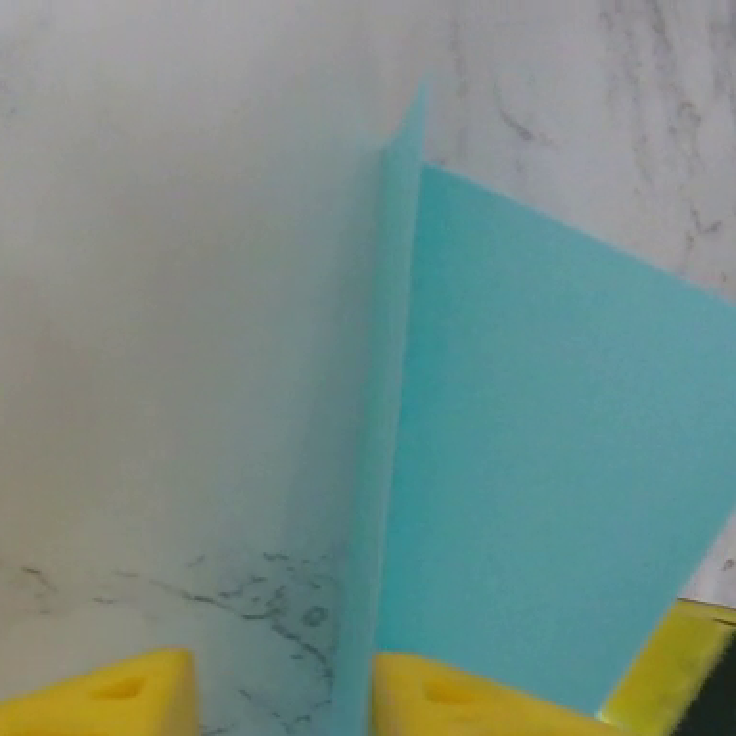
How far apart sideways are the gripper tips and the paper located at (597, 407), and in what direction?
right: 5.3cm
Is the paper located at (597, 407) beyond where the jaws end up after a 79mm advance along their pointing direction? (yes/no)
no
